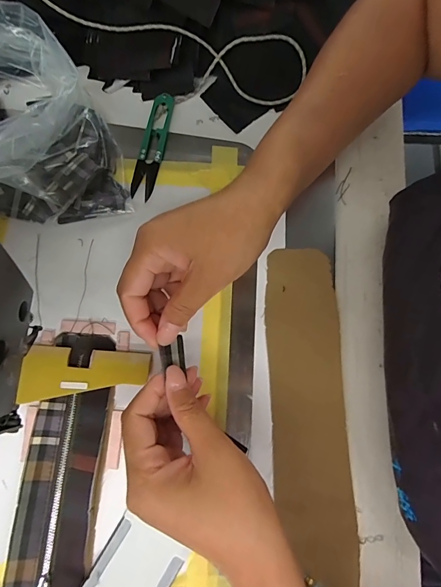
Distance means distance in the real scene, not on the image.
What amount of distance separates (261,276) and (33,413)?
220 millimetres

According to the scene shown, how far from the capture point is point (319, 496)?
0.277 meters

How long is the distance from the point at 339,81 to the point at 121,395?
0.290 metres

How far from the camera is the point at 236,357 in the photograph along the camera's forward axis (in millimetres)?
299

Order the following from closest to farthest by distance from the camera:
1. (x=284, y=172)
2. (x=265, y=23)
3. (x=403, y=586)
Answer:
1. (x=284, y=172)
2. (x=403, y=586)
3. (x=265, y=23)

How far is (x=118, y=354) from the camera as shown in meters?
0.294

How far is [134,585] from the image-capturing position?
10.42 inches

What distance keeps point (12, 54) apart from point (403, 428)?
43.8cm

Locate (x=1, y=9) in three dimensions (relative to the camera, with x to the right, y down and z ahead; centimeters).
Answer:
(-18.8, -24.4, 28.7)

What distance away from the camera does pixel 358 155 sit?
0.343 metres

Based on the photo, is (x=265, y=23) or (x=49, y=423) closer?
(x=49, y=423)

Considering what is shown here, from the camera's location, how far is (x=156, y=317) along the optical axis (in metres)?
0.253

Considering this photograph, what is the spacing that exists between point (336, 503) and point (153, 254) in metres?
0.235

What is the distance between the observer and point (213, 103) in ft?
1.090

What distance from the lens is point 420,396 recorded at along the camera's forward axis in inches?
8.65

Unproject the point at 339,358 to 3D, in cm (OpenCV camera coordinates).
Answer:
(9.9, 5.4, 29.9)

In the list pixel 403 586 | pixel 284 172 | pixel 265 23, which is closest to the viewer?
pixel 284 172

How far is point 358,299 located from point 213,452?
18.7 cm

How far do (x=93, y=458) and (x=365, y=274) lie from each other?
0.901ft

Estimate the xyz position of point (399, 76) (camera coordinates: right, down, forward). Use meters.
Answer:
(0.140, -0.170, 0.272)

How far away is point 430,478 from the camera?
214 millimetres

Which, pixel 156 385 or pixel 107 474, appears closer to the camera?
pixel 156 385

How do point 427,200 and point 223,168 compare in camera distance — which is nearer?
point 427,200
